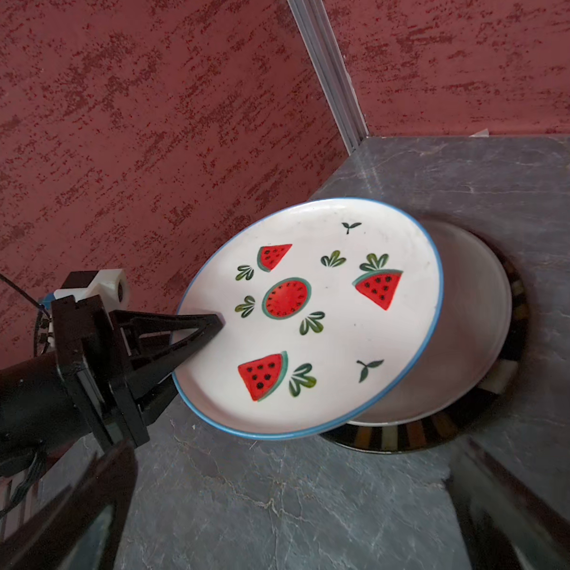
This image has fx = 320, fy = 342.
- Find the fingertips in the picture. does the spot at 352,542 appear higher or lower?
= lower
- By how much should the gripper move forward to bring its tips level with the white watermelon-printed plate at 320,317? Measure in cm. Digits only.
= 13.3
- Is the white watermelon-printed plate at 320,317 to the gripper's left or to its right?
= right
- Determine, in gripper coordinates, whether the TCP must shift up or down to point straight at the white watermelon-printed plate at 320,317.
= down
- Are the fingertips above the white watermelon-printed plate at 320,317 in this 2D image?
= no
